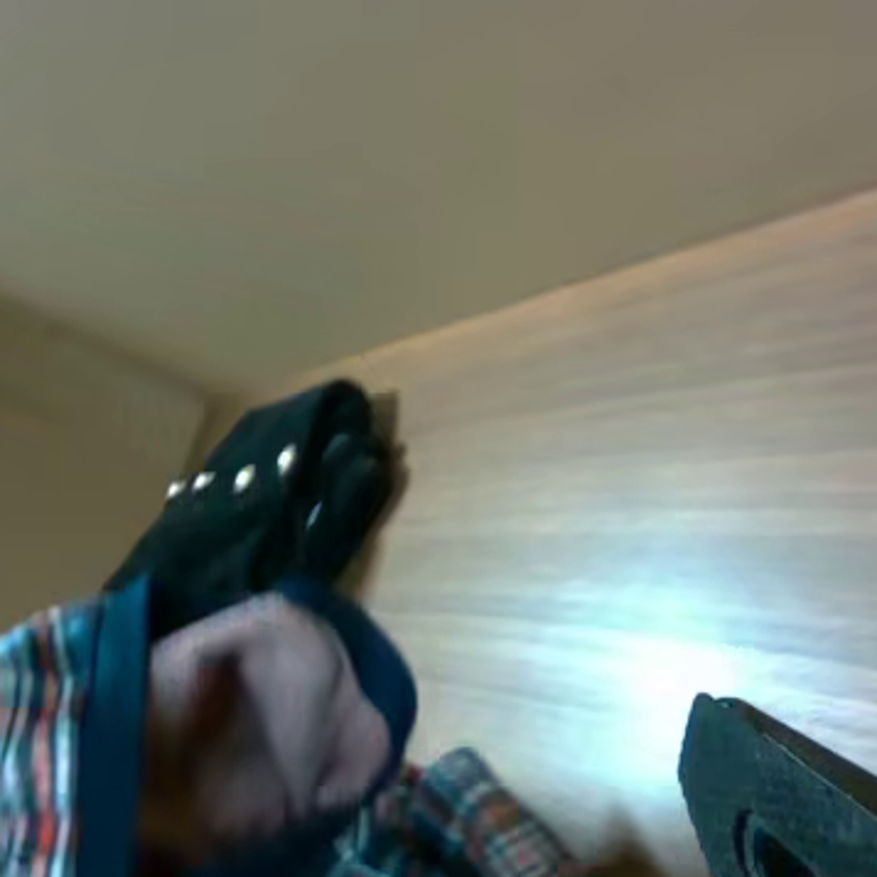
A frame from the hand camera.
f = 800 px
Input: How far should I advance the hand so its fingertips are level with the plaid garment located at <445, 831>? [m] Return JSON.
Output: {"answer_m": 0.163}
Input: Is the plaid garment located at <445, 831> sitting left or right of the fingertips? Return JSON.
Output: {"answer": "right"}
